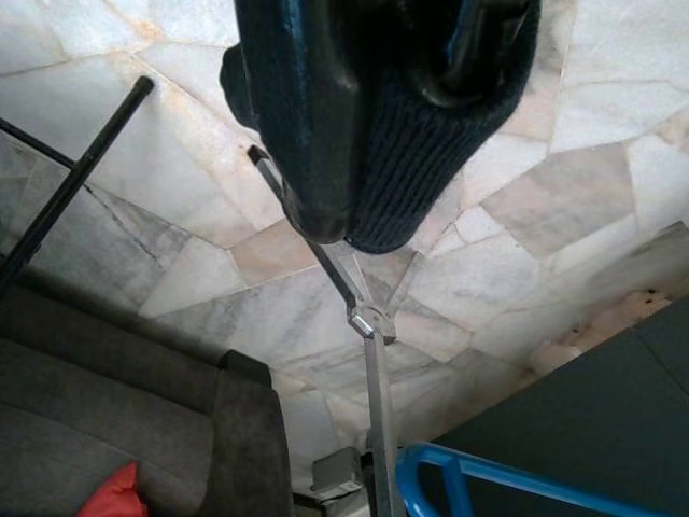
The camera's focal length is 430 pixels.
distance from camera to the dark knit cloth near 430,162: 0.07 m
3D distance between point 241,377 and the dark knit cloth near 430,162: 1.02 m
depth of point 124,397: 0.77 m
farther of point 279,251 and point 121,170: point 279,251
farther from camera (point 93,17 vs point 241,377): point 241,377
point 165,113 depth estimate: 0.70 m
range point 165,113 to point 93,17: 0.15 m
